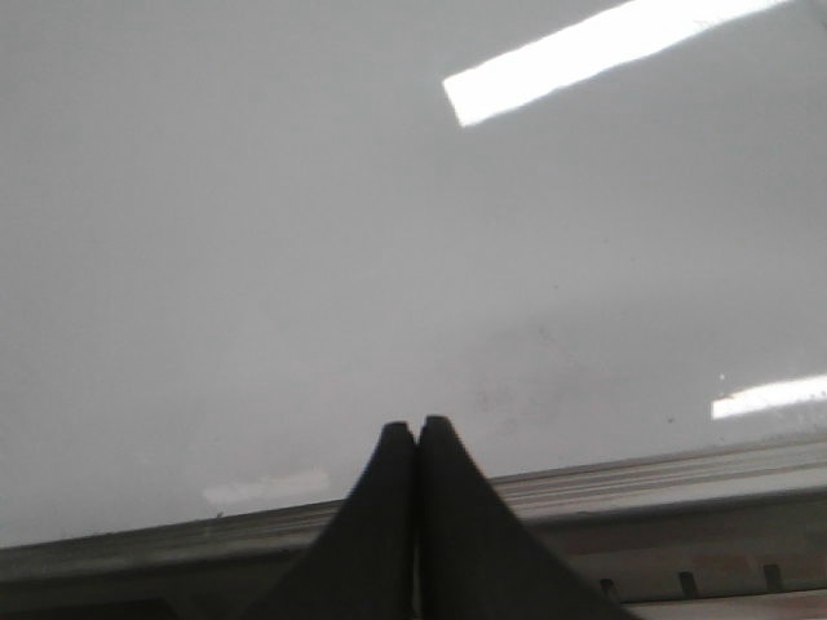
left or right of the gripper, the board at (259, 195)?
left
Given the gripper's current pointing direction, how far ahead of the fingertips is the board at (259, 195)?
~22.0 centimetres
